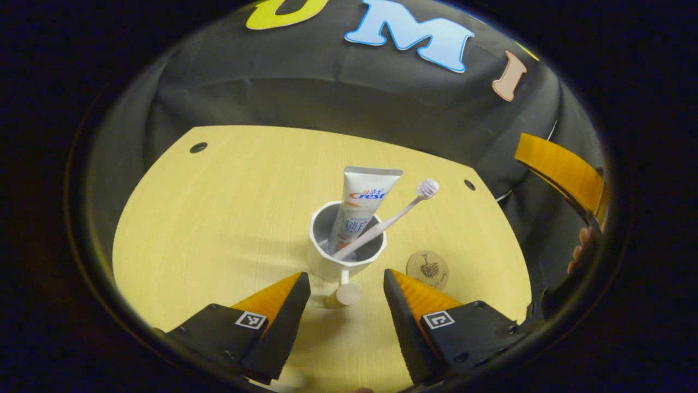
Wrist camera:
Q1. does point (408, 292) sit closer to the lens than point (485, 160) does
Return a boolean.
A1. True

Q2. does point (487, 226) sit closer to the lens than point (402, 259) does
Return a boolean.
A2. False

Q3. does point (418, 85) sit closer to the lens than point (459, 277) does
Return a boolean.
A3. False

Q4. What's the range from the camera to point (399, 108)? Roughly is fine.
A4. Approximately 0.48 m.

